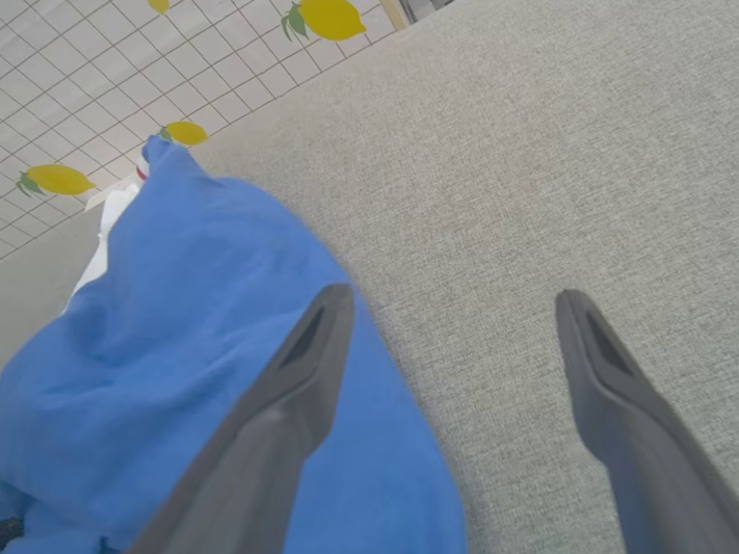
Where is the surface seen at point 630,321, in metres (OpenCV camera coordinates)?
(0.092, 0.016, 0.172)

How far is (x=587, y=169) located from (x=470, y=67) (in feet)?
0.397

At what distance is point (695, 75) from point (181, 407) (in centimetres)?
25.4

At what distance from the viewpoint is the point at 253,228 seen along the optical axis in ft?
0.809

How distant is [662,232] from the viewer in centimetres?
18.2

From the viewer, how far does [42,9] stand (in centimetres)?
78.0

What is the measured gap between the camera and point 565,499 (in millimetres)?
157

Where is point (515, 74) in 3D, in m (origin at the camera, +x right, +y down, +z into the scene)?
(0.081, -0.112, 0.271)

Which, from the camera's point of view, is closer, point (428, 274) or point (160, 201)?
point (428, 274)

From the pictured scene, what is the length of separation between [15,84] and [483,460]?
98.5cm

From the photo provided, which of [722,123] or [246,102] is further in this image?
[246,102]

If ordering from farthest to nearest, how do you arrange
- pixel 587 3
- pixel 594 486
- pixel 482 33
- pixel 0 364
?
pixel 0 364 > pixel 482 33 > pixel 587 3 > pixel 594 486

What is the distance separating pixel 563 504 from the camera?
15.7cm

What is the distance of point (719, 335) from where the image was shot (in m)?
0.157

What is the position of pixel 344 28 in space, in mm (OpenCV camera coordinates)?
(-39, -410, 838)

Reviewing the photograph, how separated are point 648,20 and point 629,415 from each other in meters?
0.256

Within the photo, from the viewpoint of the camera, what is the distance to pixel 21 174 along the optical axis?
99.6 cm

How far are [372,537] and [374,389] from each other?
46 millimetres

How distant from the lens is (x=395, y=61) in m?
0.347

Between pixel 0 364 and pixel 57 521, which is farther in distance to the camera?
pixel 0 364

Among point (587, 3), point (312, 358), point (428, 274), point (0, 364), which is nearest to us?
point (312, 358)

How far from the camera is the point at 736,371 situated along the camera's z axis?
0.150m

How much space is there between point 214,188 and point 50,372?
10.9 centimetres
